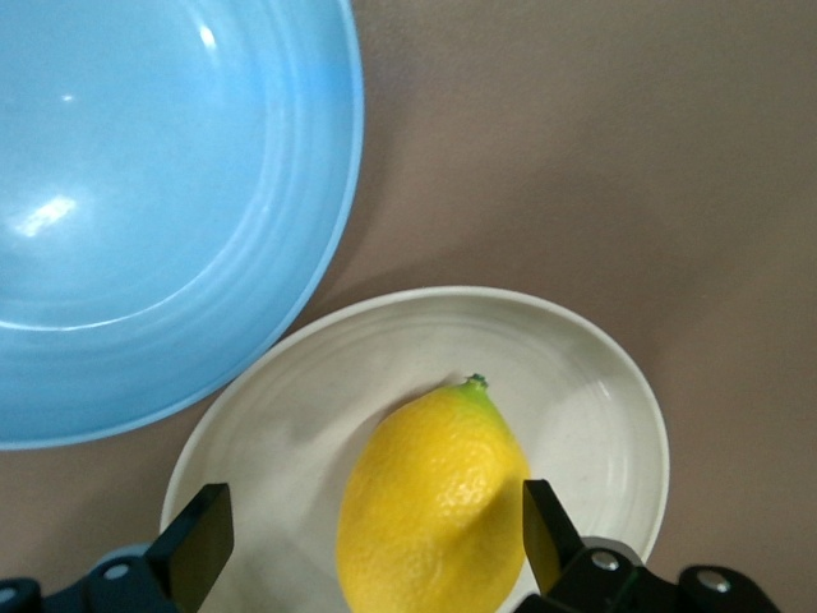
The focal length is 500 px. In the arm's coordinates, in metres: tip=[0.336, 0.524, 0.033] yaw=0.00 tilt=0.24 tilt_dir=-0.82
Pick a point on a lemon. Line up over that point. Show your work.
Lemon: at (434, 502)
Spot straight below the gripper: (379, 488)
Offset right in the image ≈ 0.014 m
Offset up in the image ≈ 0.008 m, ignoring height (the point only appears below the landing spot because of the viewpoint)
Image right, in the arm's axes = (cos(yaw), sin(yaw)) = (cos(0.00), sin(0.00)) = (1.000, 0.000)
Image up, in the arm's axes = (-sin(yaw), cos(yaw)) = (0.000, 1.000)
Move = offset right × image right + offset up × image up = 0.014 × (1.000, 0.000) + 0.008 × (0.000, 1.000) = (0.014, 0.008) m
Target = tip + move = (0.336, 0.524) + (0.014, 0.008) = (0.350, 0.532) m
Distance to move = √(0.014² + 0.008²) = 0.016 m
Lined up before the move (within 0.02 m)? 0.016 < 0.02, so yes
